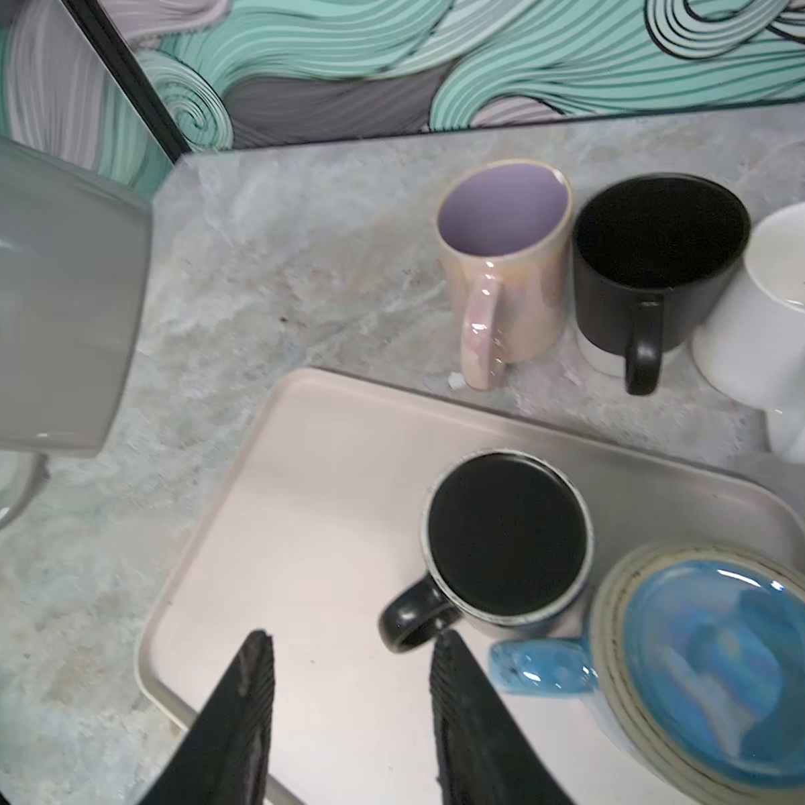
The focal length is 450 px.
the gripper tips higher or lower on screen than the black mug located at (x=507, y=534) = lower
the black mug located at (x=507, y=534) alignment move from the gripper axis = right 0.078 m, then down 0.066 m
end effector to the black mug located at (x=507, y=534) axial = 0.108 m
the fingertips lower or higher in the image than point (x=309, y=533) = lower
